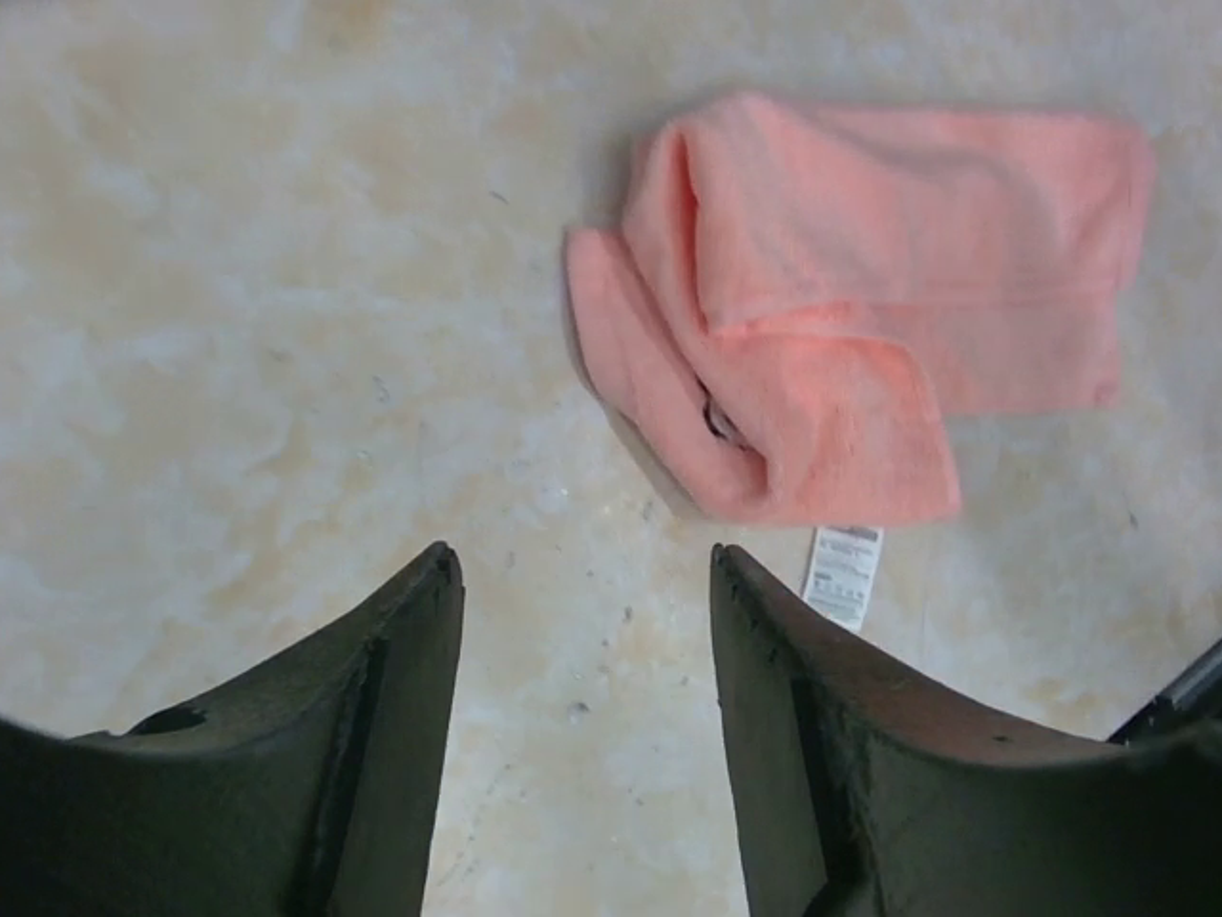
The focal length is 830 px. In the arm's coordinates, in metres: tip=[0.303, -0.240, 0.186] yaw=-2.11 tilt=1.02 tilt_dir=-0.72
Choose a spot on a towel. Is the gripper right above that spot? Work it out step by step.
Towel: at (848, 285)
Going straight down, the gripper lands at: (453, 564)
Gap right in the image ≈ 0.160 m
Gap up in the image ≈ 0.118 m
Image right, in the arm's axes = (cos(yaw), sin(yaw)) = (cos(-2.11), sin(-2.11)) = (-0.513, -0.858)
Image up, in the arm's axes = (-sin(yaw), cos(yaw)) = (0.858, -0.513)
Move = gap right * image right + gap up * image up = 0.160 * (-0.513, -0.858) + 0.118 * (0.858, -0.513) = (0.019, -0.198) m
Goal = tip + move = (0.303, -0.240) + (0.019, -0.198) = (0.322, -0.438) m
Length of the move = sqrt(0.019^2 + (-0.198)^2) = 0.199 m
Lined up (within 0.02 m)? 0.199 >= 0.02, so no
